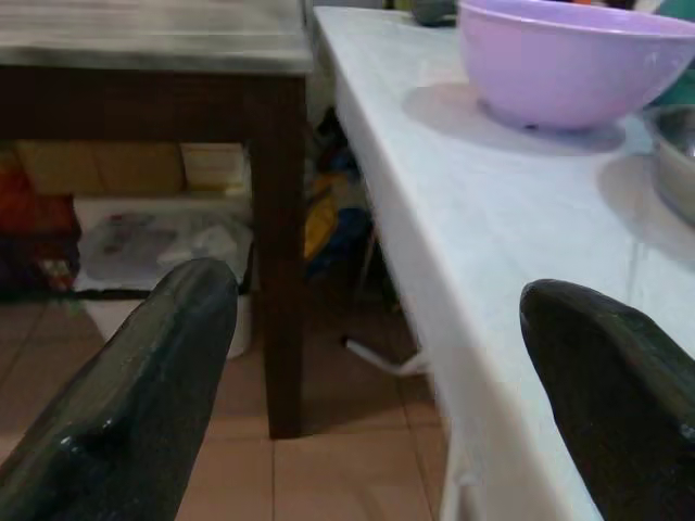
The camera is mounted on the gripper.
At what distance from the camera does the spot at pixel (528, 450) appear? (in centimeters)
About 10.9cm from the camera.
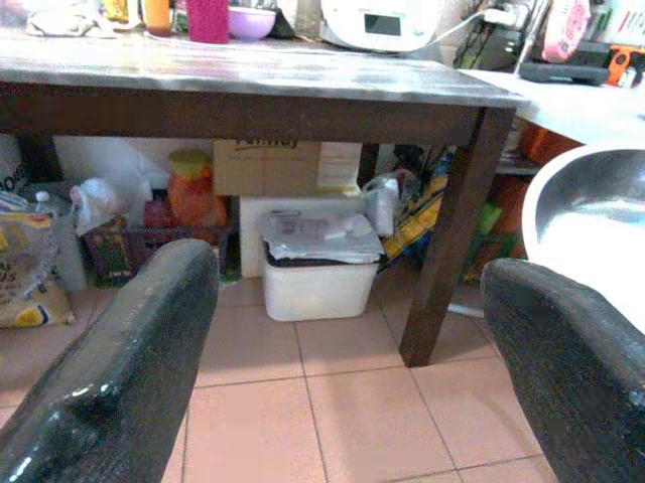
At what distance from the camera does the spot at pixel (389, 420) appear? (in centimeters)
About 95.0cm from the camera.
